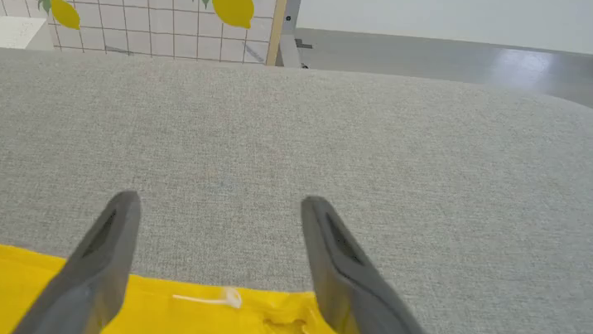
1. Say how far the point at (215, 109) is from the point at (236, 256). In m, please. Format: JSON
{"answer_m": 0.124}
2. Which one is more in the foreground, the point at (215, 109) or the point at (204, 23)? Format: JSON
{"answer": "point at (215, 109)"}
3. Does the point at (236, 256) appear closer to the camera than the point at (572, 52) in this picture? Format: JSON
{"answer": true}
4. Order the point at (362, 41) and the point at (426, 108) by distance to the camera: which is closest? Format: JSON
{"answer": "point at (426, 108)"}
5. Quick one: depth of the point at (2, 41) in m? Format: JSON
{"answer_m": 0.653}
